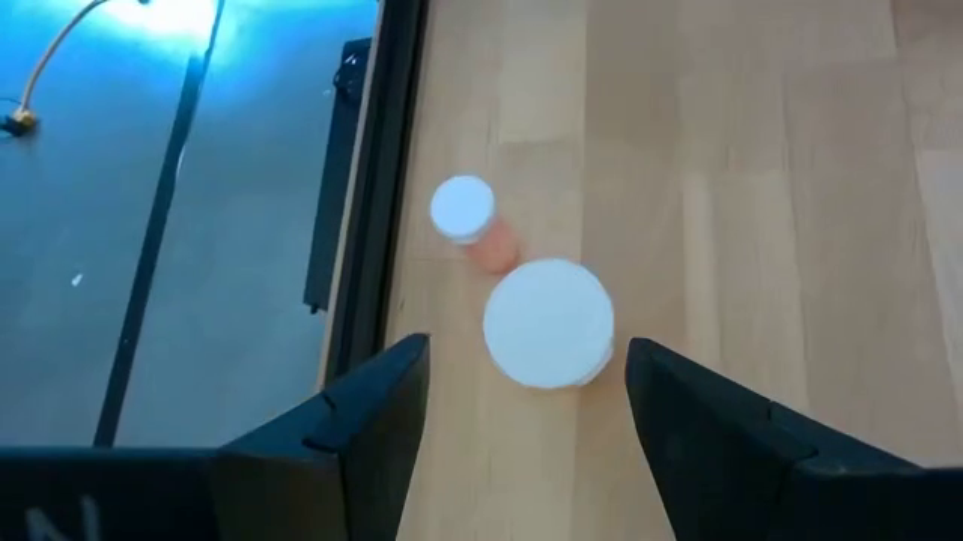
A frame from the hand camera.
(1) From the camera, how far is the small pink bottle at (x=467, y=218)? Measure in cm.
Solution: approximately 18.9 cm
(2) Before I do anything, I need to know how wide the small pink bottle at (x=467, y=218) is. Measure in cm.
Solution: approximately 2.0 cm
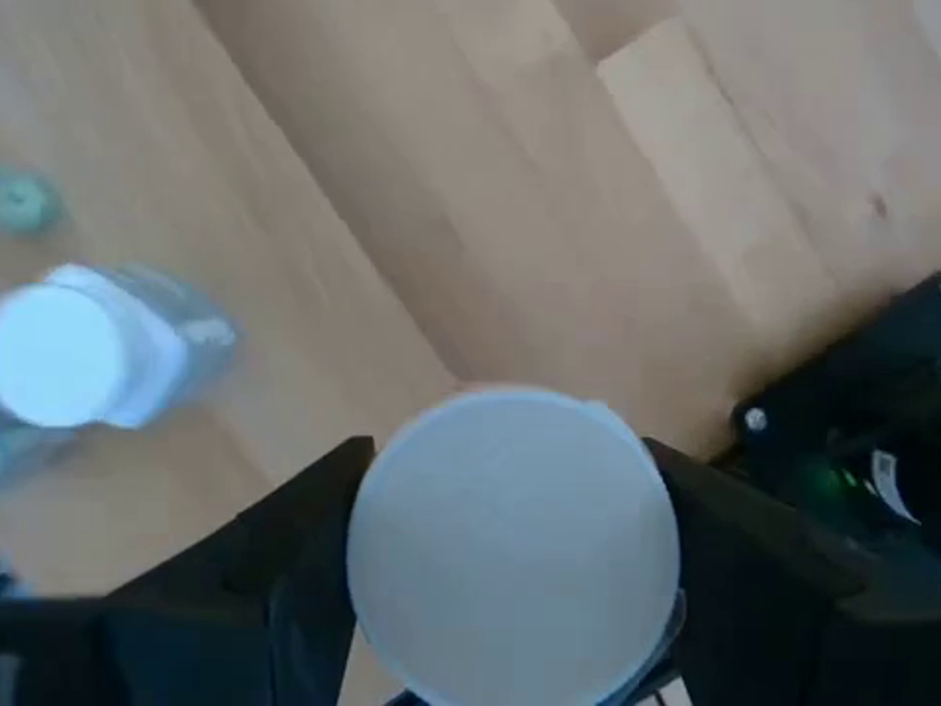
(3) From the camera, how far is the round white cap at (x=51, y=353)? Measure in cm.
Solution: approximately 17.0 cm
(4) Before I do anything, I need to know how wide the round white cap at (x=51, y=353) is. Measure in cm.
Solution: approximately 3.9 cm
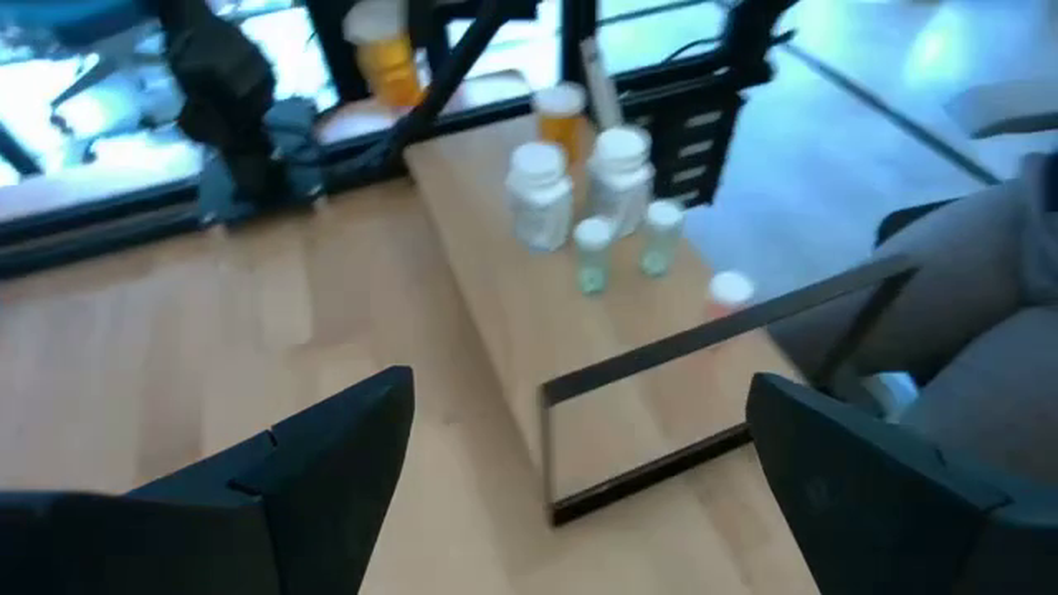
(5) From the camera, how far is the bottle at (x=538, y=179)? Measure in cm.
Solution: approximately 40.3 cm
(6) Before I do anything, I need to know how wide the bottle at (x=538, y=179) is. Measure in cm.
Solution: approximately 5.0 cm
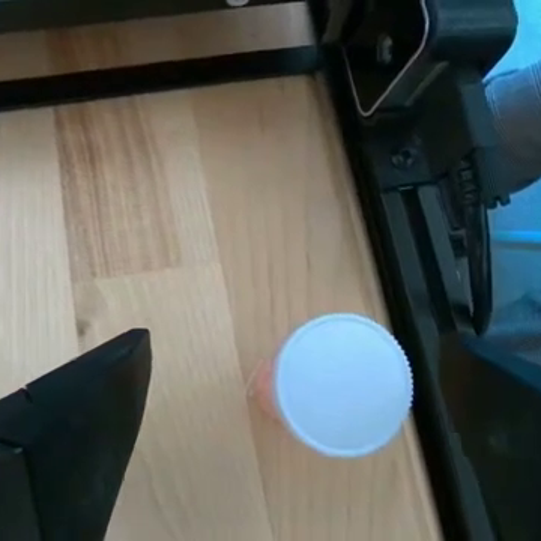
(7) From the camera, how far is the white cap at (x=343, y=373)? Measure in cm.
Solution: approximately 8.8 cm
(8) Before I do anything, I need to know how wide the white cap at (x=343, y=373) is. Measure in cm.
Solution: approximately 2.5 cm
